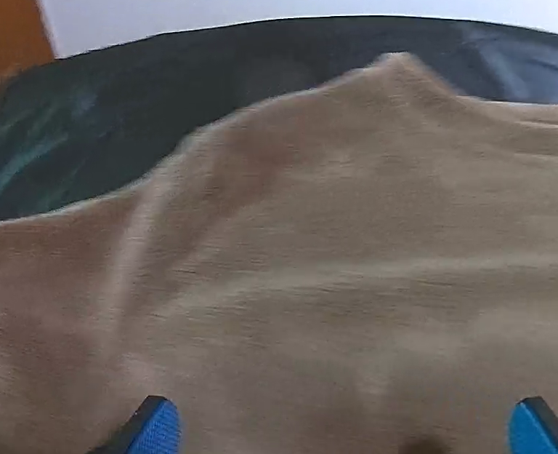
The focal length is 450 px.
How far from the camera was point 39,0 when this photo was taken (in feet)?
3.785

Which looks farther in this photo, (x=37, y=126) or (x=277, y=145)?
(x=37, y=126)

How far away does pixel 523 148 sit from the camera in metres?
0.217

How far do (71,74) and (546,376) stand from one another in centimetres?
47.0

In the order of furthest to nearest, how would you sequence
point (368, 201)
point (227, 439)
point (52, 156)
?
point (52, 156) → point (368, 201) → point (227, 439)

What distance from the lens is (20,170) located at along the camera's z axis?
0.300m

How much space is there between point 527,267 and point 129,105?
0.303 m

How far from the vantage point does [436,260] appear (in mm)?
162

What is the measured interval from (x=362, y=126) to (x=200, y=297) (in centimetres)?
12.5

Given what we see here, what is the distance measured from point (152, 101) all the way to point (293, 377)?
10.30 inches

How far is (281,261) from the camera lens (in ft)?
0.579

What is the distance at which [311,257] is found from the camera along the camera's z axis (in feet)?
0.574

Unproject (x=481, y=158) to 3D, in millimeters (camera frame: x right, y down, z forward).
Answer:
(103, -37, 213)

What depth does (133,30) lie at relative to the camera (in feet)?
4.350

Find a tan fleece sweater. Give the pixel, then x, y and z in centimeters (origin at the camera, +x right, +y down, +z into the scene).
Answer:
[389,255], at (4.2, 1.1, 16.7)

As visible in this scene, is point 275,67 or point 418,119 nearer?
point 418,119

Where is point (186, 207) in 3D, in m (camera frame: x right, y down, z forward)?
(-0.044, -0.010, 0.209)

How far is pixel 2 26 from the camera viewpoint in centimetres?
100.0
